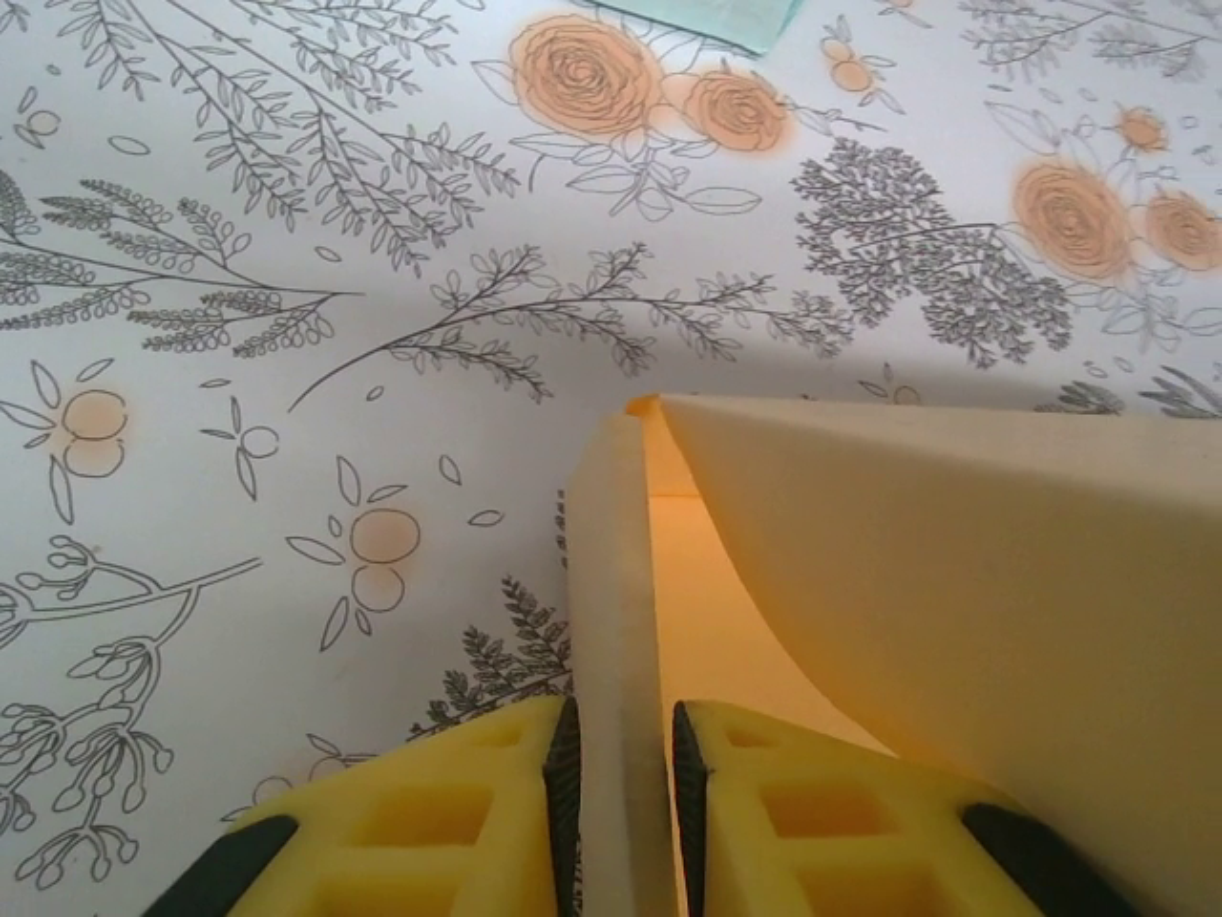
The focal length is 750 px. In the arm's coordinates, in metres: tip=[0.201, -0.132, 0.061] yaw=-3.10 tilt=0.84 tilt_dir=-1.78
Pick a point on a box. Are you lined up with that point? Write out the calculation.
Box: at (955, 574)
Where the gripper would land if lowered straight down: (631, 731)
Gap right in the image ≈ 0.020 m
Gap up in the image ≈ 0.013 m
Image right, in the arm's axes = (cos(yaw), sin(yaw)) = (cos(-3.10), sin(-3.10)) = (-0.999, -0.042)
Image up, in the arm's axes = (-sin(yaw), cos(yaw)) = (0.042, -0.999)
Move = gap right × image right + gap up × image up = 0.020 × (-0.999, -0.042) + 0.013 × (0.042, -0.999) = (-0.019, -0.014) m
Target = tip + move = (0.201, -0.132) + (-0.019, -0.014) = (0.182, -0.146) m
Length of the move = √((-0.019)² + (-0.014)²) = 0.024 m
Lined up (within 0.02 m)? 0.024 ≥ 0.02, so no
